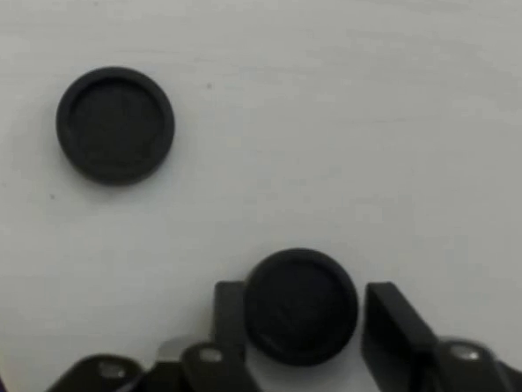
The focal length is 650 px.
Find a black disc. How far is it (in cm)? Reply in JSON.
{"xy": [300, 308], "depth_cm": 16.7}
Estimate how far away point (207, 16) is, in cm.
18.3
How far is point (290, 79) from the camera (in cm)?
18.3
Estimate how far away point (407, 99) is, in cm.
18.6
